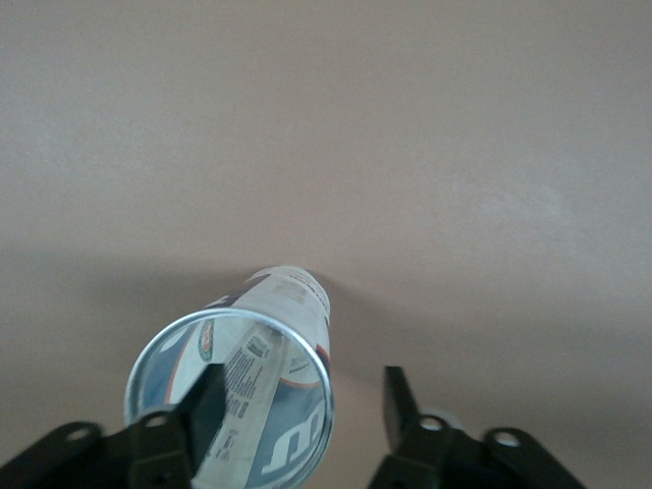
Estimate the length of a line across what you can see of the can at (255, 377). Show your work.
Actual size ≈ 7.5 cm
Opposite edges: (127, 383), (328, 375)
Apparent size = √((328 - 127)² + (383 - 375)²) = 201 px
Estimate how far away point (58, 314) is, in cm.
35.1
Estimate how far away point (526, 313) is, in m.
0.354
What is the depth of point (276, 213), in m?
0.349
